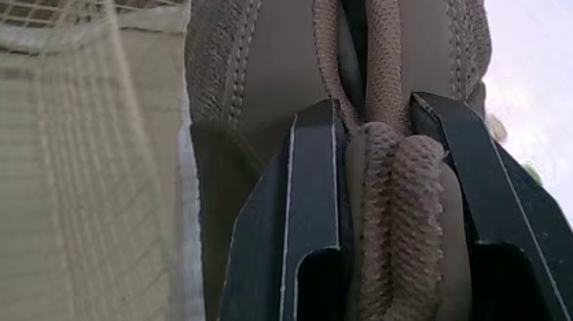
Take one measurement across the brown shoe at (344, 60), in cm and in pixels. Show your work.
Real size ≈ 6.8 cm
Edges: (187, 60), (488, 60)
Size in the image = 488 - 187 = 301 px
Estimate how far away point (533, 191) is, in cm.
6.7
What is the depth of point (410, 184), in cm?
6.6
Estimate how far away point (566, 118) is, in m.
0.842
